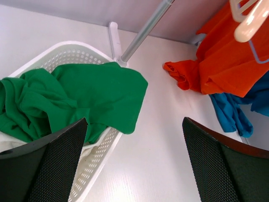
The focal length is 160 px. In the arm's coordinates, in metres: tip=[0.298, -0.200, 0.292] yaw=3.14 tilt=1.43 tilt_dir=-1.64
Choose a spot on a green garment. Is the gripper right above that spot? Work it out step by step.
Green garment: at (84, 93)
Going straight down, the gripper lands at: (87, 165)
Gap right in the picture ≈ -0.035 m
Gap up in the picture ≈ 0.131 m
Picture right, in the arm's axes = (cos(yaw), sin(yaw)) = (cos(3.14), sin(3.14)) = (-1.000, 0.002)
Picture up, in the arm's axes = (-sin(yaw), cos(yaw)) = (-0.002, -1.000)
Move = gap right · picture right + gap up · picture up = -0.035 · (-1.000, 0.002) + 0.131 · (-0.002, -1.000) = (0.035, -0.131) m
Goal = tip + move = (0.298, -0.200) + (0.035, -0.131) = (0.333, -0.331) m
Length of the move = √(0.035² + (-0.131)²) = 0.136 m
Lined up (within 0.02 m)? 0.136 ≥ 0.02, so no
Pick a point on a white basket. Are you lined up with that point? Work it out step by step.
White basket: at (55, 50)
Going straight down, the gripper lands at: (87, 165)
Gap right in the picture ≈ -0.116 m
Gap up in the picture ≈ 0.236 m
Picture right, in the arm's axes = (cos(yaw), sin(yaw)) = (cos(3.14), sin(3.14)) = (-1.000, 0.002)
Picture up, in the arm's axes = (-sin(yaw), cos(yaw)) = (-0.002, -1.000)
Move = gap right · picture right + gap up · picture up = -0.116 · (-1.000, 0.002) + 0.236 · (-0.002, -1.000) = (0.116, -0.236) m
Goal = tip + move = (0.298, -0.200) + (0.116, -0.236) = (0.414, -0.436) m
Length of the move = √(0.116² + (-0.236)²) = 0.263 m
Lined up (within 0.02 m)? 0.263 ≥ 0.02, so no
